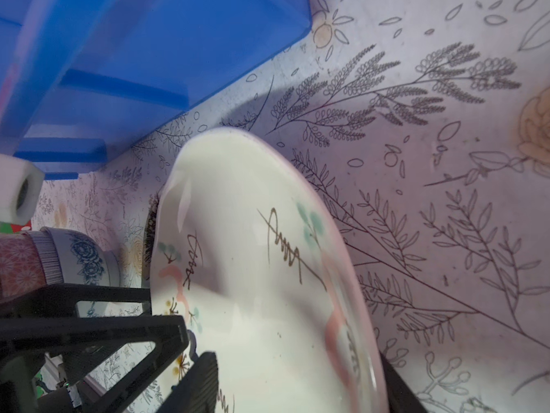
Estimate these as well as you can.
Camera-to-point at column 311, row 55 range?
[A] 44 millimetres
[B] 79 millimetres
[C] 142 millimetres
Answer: C
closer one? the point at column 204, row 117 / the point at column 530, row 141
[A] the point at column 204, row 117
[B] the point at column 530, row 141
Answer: B
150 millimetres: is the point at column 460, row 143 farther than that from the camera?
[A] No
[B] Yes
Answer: A
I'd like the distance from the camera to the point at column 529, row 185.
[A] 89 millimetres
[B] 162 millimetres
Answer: A
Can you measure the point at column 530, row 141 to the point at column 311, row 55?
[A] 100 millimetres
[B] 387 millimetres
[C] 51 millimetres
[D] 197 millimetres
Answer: A
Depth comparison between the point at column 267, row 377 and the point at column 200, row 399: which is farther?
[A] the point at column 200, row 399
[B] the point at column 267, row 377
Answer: B
